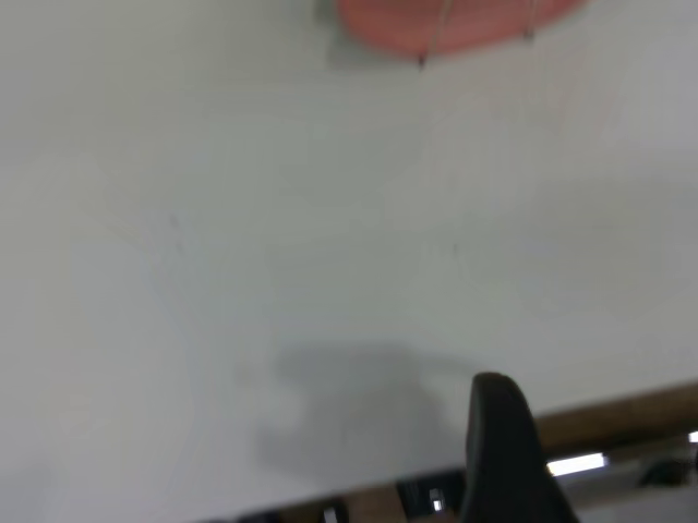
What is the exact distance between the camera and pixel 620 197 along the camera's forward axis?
498mm

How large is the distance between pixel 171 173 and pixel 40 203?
4.05 inches

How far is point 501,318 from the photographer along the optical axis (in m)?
0.492

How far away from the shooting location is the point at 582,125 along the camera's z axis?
50.5cm

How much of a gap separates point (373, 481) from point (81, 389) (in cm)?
22.7

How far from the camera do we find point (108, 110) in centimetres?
52.3

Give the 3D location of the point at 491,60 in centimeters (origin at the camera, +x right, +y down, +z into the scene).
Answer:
(10.3, -16.0, 51.3)

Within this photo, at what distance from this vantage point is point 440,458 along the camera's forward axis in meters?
0.485

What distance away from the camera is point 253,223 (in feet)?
1.668

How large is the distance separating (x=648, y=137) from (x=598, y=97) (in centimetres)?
4.8

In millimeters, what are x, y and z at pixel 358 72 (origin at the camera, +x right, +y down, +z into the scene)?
(1, -152, 517)

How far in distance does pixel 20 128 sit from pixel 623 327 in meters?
0.481

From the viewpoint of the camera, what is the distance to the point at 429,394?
1.605 feet

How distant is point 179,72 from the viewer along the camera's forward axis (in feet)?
1.718

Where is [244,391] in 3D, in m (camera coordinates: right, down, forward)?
(-0.083, 0.091, 0.496)

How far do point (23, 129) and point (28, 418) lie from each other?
22.3 centimetres

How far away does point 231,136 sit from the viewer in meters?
0.516

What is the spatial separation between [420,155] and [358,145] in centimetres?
4.8
